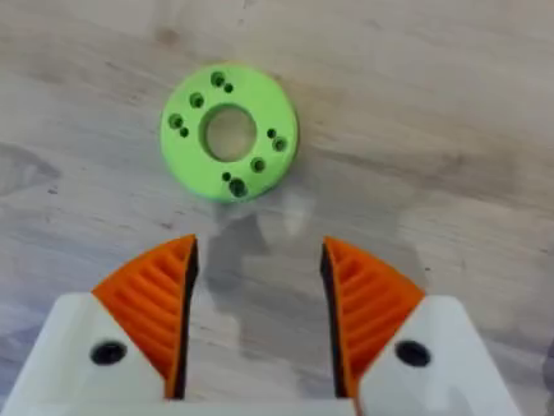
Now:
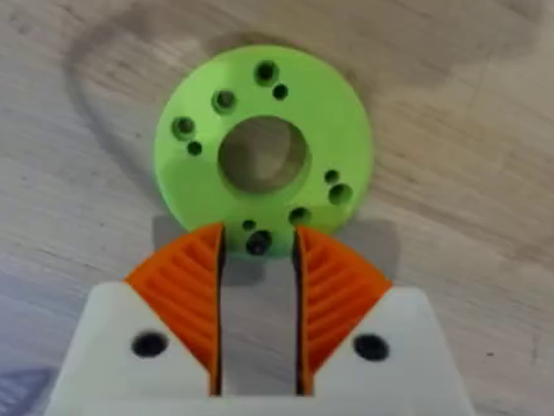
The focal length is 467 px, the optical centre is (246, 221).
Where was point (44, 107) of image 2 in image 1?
[95, 122]
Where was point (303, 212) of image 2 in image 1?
[260, 161]
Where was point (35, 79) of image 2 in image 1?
[90, 107]
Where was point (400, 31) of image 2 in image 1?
[304, 48]
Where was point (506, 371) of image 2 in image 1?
[445, 283]
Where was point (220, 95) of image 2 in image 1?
[193, 96]
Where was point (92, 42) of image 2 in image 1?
[122, 81]
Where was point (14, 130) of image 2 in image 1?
[78, 139]
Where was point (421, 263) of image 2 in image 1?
[354, 199]
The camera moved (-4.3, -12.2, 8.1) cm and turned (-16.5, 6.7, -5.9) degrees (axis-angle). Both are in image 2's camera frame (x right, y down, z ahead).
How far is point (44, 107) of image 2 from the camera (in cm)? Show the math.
In image 1: (95, 122)
Lens distortion: small
With the camera's turn undone = (95, 122) rotated by (16.5, -6.7, 5.9) degrees = (30, -63)
Disparity in y = -63 - 107 = -170 px
Pixels from centre = -63 - 221 = -284 px
Depth = (focal length × move down - pixels from centre × move ahead) / disparity = (467 × (-12.2) - (-284) × 8.1) / (-170) = (-5697.4 - (-2300.4)) / (-170) = -3397 / (-170) = 20.0 cm
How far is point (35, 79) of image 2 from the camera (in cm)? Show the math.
In image 1: (90, 107)
Lens distortion: small
With the camera's turn undone = (90, 107) rotated by (16.5, -6.7, 5.9) degrees = (23, -84)
Disparity in y = -84 - 79 = -163 px
Pixels from centre = -84 - 221 = -305 px
Depth = (focal length × move down - pixels from centre × move ahead) / disparity = (467 × (-12.2) - (-305) × 8.1) / (-163) = (-5697.4 - (-2470.5)) / (-163) = -3226.9 / (-163) = 19.8 cm
